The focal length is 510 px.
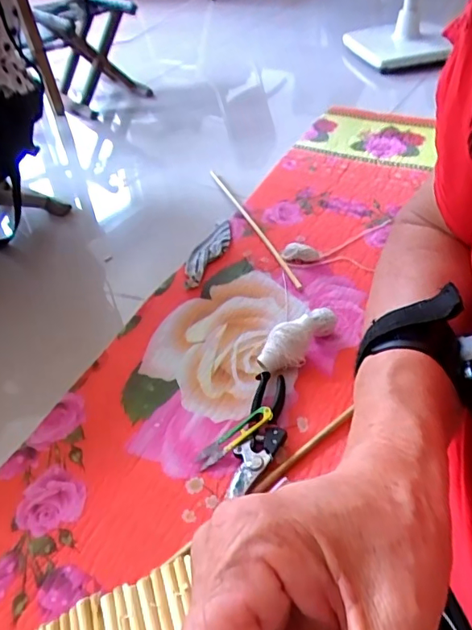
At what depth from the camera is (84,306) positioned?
138.7 cm

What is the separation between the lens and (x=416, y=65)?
1.975 m

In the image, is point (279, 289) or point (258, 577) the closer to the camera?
point (258, 577)

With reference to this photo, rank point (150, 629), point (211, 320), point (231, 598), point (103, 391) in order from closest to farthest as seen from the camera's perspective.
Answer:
point (231, 598)
point (150, 629)
point (103, 391)
point (211, 320)

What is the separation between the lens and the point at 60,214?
119.2 centimetres

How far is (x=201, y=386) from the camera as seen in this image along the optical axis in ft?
2.567

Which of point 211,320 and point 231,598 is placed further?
point 211,320

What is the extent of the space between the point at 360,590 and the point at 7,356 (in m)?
1.236

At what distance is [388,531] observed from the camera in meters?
0.160

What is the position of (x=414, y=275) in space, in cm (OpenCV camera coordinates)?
(11.0, -2.4, 31.8)

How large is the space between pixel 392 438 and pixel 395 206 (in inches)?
39.31

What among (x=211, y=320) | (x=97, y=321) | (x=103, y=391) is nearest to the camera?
(x=103, y=391)

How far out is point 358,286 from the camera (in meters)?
0.932

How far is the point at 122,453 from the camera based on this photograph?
0.705 metres

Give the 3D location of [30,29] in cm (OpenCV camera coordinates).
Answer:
(-45.2, -62.8, 112.9)

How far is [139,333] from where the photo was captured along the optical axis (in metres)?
0.888

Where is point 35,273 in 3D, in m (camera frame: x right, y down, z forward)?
(-0.472, -0.097, 1.207)

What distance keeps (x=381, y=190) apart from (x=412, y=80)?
956mm

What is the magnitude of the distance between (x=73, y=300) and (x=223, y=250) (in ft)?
1.701

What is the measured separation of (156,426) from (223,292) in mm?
305

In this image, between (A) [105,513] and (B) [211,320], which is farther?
(B) [211,320]

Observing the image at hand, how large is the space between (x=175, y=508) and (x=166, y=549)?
0.161 ft

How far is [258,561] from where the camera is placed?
144 mm
